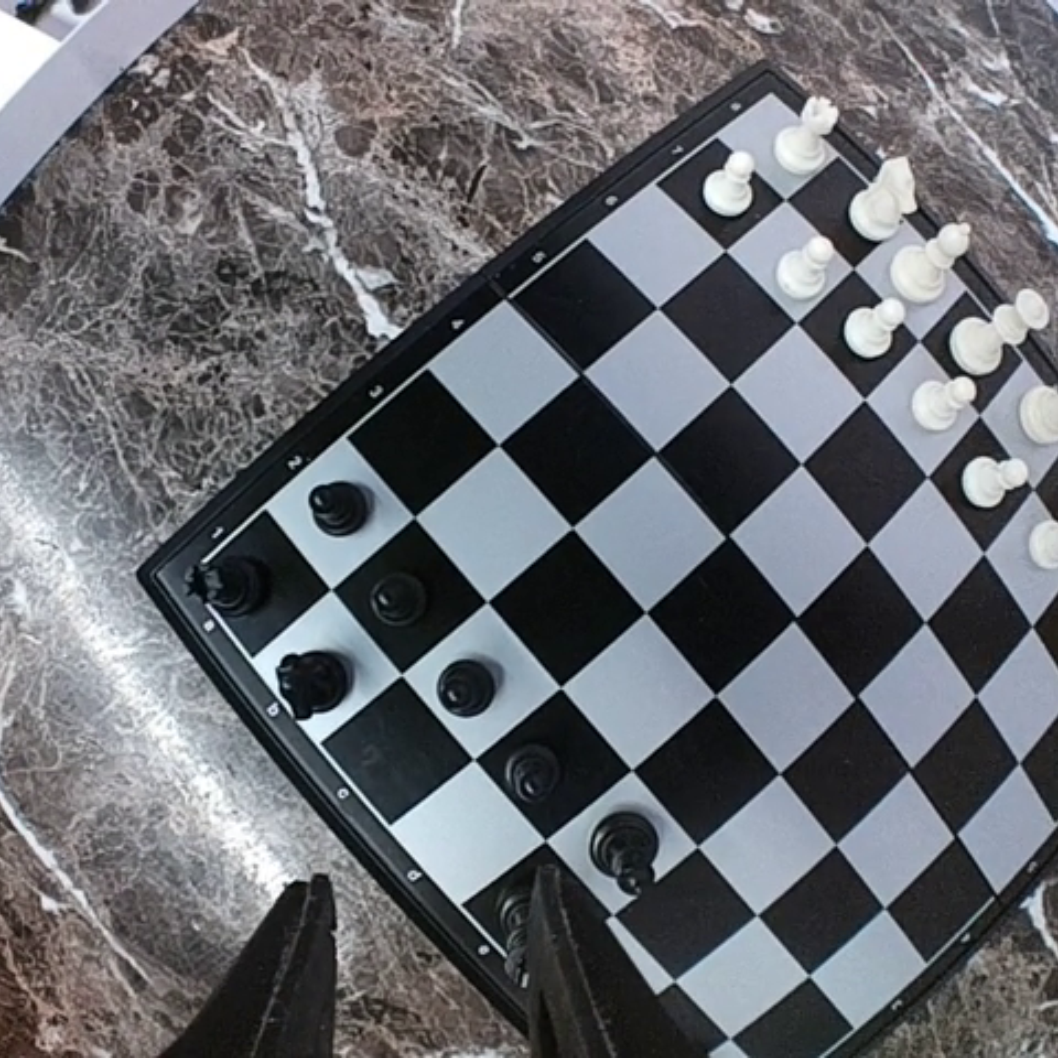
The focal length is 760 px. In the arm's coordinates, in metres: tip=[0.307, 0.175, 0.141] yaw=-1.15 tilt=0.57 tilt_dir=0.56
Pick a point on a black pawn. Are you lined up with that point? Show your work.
Black pawn: at (340, 505)
Spot straight below the gripper: (468, 765)
Gap right in the picture ~ -0.034 m
Gap up in the picture ~ 0.072 m
Picture right, in the arm's axes = (cos(yaw), sin(yaw)) = (cos(-1.15), sin(-1.15)) = (0.408, -0.913)
Picture up, in the arm's axes = (-sin(yaw), cos(yaw)) = (0.913, 0.408)
Move = gap right * picture right + gap up * picture up = -0.034 * (0.408, -0.913) + 0.072 * (0.913, 0.408) = (0.052, 0.060) m
Goal = tip + move = (0.307, 0.175) + (0.052, 0.060) = (0.359, 0.235) m
Length of the move = sqrt(0.052**2 + 0.060**2) = 0.079 m
Lined up (within 0.02 m)? 0.079 >= 0.02, so no
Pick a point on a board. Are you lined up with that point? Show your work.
Board: at (730, 589)
Spot straight below the gripper: (468, 765)
Gap right in the picture ~ 0.075 m
Gap up in the picture ~ 0.048 m
Picture right, in the arm's axes = (cos(yaw), sin(yaw)) = (cos(-1.15), sin(-1.15)) = (0.408, -0.913)
Picture up, in the arm's axes = (-sin(yaw), cos(yaw)) = (0.913, 0.408)
Move = gap right * picture right + gap up * picture up = 0.075 * (0.408, -0.913) + 0.048 * (0.913, 0.408) = (0.074, -0.049) m
Goal = tip + move = (0.307, 0.175) + (0.074, -0.049) = (0.381, 0.126) m
Length of the move = sqrt(0.074**2 + (-0.049)**2) = 0.089 m
Lined up (within 0.02 m)? 0.089 >= 0.02, so no
